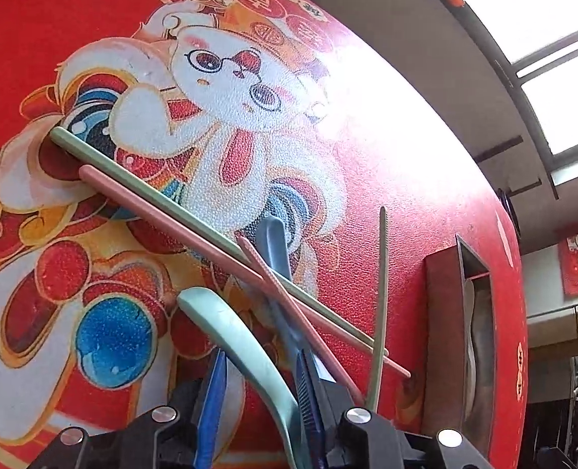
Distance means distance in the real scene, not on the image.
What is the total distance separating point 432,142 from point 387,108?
0.110 metres

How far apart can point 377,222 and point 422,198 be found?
0.356 feet

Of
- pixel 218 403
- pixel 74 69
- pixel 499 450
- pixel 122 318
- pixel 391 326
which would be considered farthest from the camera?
pixel 499 450

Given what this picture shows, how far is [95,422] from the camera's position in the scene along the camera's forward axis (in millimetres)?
88

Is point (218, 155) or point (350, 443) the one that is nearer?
point (350, 443)

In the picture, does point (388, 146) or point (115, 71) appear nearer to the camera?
point (115, 71)

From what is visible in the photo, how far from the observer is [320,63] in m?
0.296

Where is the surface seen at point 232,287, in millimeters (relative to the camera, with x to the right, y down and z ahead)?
(-28, 26, 149)

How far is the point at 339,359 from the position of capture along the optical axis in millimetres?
173

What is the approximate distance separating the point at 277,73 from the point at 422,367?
0.273 m

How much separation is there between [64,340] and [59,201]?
0.204 ft

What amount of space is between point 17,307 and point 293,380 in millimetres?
137

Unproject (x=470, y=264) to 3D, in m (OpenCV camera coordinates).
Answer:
(0.185, 0.024, 0.277)

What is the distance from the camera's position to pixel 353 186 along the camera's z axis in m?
0.240

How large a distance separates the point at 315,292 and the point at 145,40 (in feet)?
0.688

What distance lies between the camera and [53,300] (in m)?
0.097

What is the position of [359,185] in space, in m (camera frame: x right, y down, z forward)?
(0.057, -0.041, 0.247)

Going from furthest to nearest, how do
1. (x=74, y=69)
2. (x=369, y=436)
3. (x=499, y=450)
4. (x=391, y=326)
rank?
(x=499, y=450)
(x=391, y=326)
(x=74, y=69)
(x=369, y=436)

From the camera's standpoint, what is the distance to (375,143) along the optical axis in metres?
0.293

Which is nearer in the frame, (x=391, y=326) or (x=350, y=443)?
(x=350, y=443)

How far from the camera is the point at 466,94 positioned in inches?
42.33

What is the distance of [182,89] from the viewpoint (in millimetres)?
175

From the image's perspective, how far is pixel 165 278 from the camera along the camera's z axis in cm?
13.0
